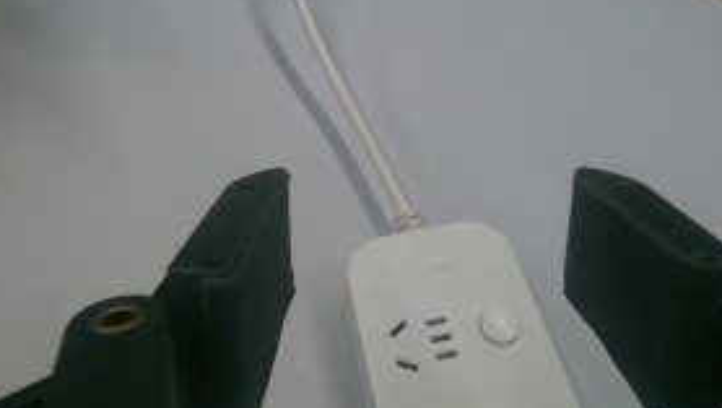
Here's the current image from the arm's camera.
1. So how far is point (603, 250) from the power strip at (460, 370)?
11.5 cm.
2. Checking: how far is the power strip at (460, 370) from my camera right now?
19.3 cm.
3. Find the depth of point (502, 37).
34.0 cm.
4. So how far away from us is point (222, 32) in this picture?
34.0 cm.
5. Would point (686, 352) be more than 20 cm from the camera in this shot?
No.
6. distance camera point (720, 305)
7.0 cm.
